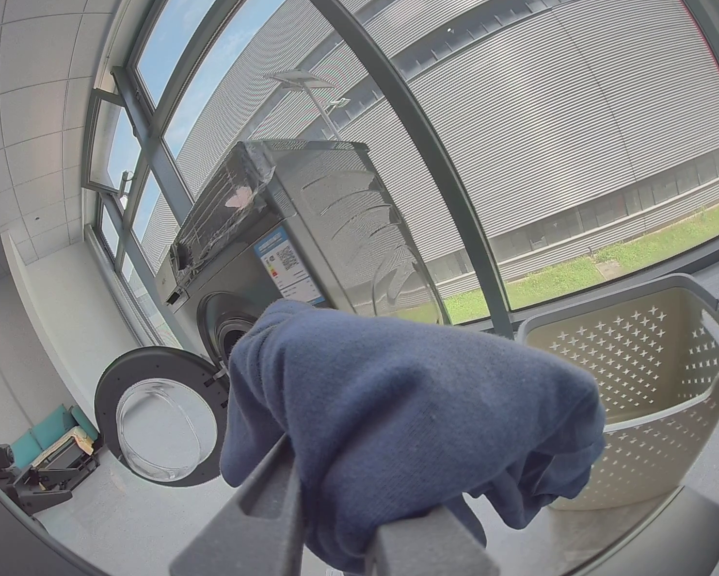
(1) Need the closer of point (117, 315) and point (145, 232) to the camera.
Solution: point (145, 232)
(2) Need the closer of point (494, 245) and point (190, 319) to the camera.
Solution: point (190, 319)
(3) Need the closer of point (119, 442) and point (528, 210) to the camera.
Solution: point (119, 442)
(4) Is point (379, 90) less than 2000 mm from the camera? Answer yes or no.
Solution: yes
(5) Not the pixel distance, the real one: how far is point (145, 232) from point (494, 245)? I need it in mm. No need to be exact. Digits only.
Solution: 2910
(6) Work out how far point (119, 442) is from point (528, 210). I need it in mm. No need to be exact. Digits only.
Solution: 1461
